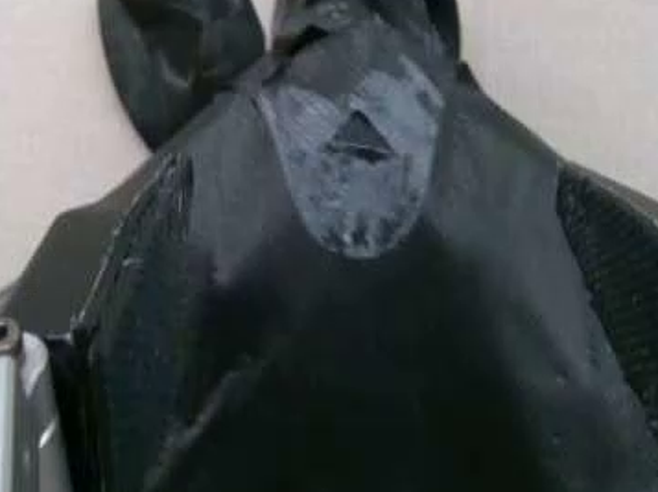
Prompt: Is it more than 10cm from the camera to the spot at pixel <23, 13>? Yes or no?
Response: yes

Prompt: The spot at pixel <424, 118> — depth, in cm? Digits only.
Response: 11.9

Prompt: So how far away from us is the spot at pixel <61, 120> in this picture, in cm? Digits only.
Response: 21.7

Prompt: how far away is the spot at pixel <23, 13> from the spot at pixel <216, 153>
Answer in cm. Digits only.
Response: 14.6

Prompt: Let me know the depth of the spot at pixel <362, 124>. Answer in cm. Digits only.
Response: 11.9

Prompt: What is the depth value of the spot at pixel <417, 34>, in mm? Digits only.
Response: 130

